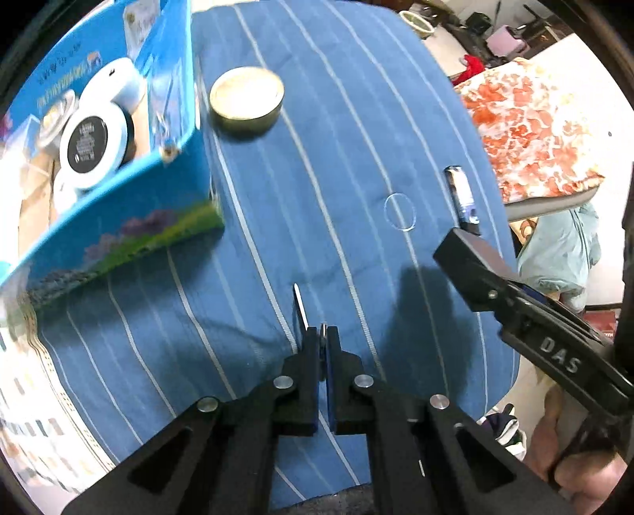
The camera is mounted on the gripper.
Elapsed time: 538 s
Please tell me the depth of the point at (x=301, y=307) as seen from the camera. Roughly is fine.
The camera is separated from the point at (x=301, y=307) by 20 centimeters.
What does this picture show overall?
A black gripper reaches over a round surface covered in blue striped fabric, with a blue box of items and a few small objects on it.
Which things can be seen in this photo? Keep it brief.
Gripper, blue striped cloth, open box, round tin, clear ring, patterned cushion, hand
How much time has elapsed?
The elapsed time is 538 s.
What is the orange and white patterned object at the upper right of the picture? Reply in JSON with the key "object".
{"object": "cushion"}
